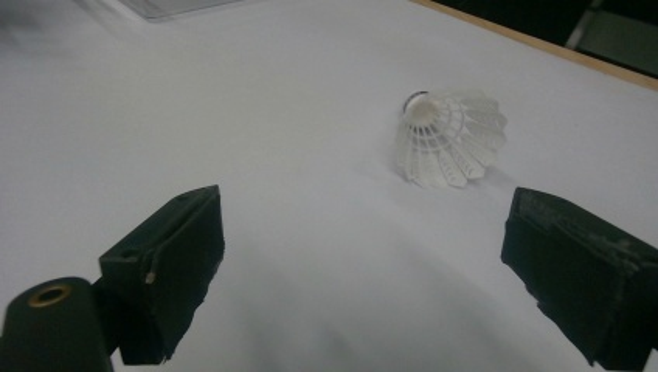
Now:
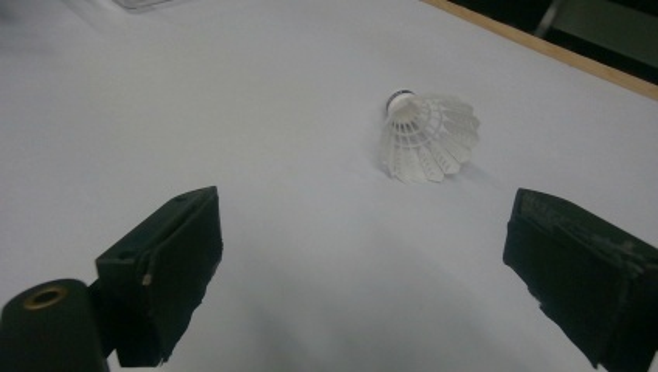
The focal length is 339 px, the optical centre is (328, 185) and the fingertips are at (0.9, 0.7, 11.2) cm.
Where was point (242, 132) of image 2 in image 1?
[251, 133]
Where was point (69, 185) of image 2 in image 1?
[65, 181]
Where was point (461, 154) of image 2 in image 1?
[486, 157]
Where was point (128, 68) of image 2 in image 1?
[141, 72]
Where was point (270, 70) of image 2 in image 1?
[284, 74]
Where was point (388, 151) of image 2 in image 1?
[405, 152]
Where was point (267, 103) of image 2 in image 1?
[279, 105]
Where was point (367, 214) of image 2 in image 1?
[379, 219]
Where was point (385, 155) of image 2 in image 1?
[401, 156]
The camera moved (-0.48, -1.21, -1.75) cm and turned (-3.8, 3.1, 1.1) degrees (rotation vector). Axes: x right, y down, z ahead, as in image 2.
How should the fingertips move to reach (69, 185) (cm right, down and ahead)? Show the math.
Same point in image 1: (65, 181)
Lens distortion: small
Without the rotation = (65, 181) rotated by (3.8, -3.1, -1.1) degrees = (33, 163)
Parallax in x = 33 - 69 = -36 px
Pixels from centre = 33 - 328 = -295 px
Depth = (focal length * move right - pixels from centre * move ahead) / parallax = (339 * (-0.48) - (-295) * (-1.75)) / (-36) = (-162.72 - 516.25) / (-36) = -678.97 / (-36) = 18.9 cm
Right of the camera: about -14.6 cm
Down from the camera: about 0.0 cm
Offset = (right, down, depth) - fingertips = (-14.6, 0.0, 18.9) - (0.9, 0.7, 11.2) = (-15.5, -0.7, 7.7) cm
If I closed now, would that point be between the fingertips? no
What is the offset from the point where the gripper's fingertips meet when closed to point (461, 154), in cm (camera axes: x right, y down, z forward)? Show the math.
Same point in image 1: (486, 157)
Lens distortion: small
Without the rotation = (486, 157) rotated by (3.8, -3.1, -1.1) degrees = (465, 132)
Parallax in y = 132 - 154 = -22 px
Pixels from centre = 132 - 185 = -53 px
Depth = (focal length * move down - pixels from centre * move ahead) / parallax = (339 * (-1.21) - (-53) * (-1.75)) / (-22) = (-410.19 - 92.75) / (-22) = -502.94 / (-22) = 22.9 cm
Right of the camera = (x - centre x) * depth / focal length = (461 - 328) * 22.9 / 339 = 9.0 cm
Down from the camera = (y - centre y) * depth / focal length = (154 - 185) * 22.9 / 339 = -2.1 cm
Offset = (right, down, depth) - fingertips = (9.0, -2.1, 22.9) - (0.9, 0.7, 11.2) = (8.1, -2.8, 11.7) cm
If I closed now, would that point be between the fingertips? no
